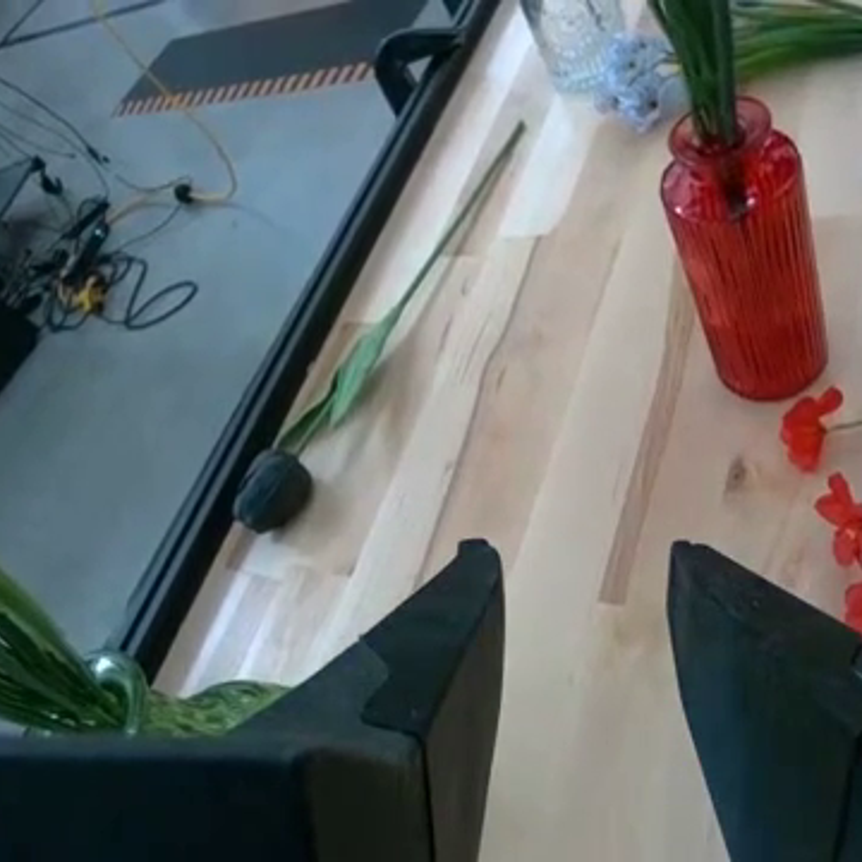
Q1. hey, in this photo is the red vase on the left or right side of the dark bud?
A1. right

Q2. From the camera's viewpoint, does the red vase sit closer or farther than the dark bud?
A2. closer

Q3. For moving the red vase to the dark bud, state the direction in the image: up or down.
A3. down

